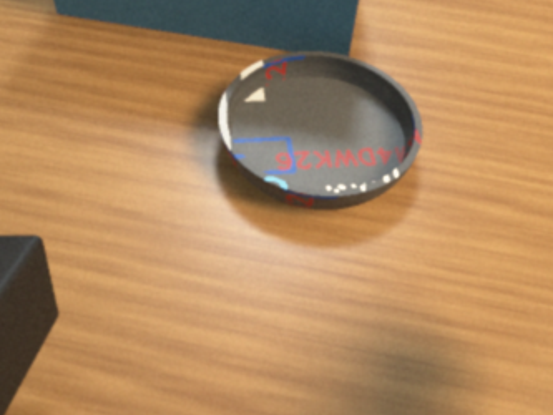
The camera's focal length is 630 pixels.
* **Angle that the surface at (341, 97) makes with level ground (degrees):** 0°
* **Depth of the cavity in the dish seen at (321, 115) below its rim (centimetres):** 0.7 centimetres
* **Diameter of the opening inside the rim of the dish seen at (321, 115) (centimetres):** 5.4 centimetres
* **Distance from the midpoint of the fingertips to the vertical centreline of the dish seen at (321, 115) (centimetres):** 6.4 centimetres
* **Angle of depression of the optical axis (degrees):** 53°
